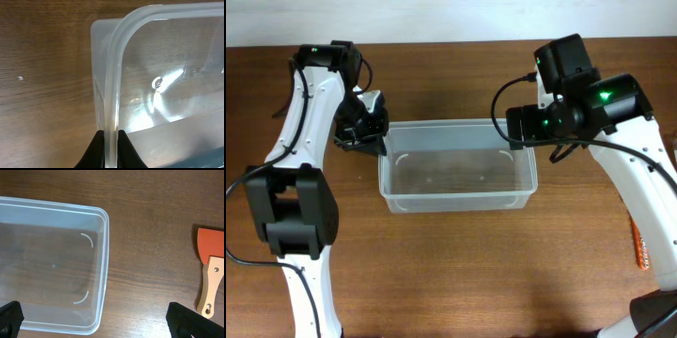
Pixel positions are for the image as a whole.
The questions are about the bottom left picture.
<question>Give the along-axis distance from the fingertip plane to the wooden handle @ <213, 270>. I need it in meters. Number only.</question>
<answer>0.192</answer>
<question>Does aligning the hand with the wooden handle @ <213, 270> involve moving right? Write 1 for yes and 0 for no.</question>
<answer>1</answer>
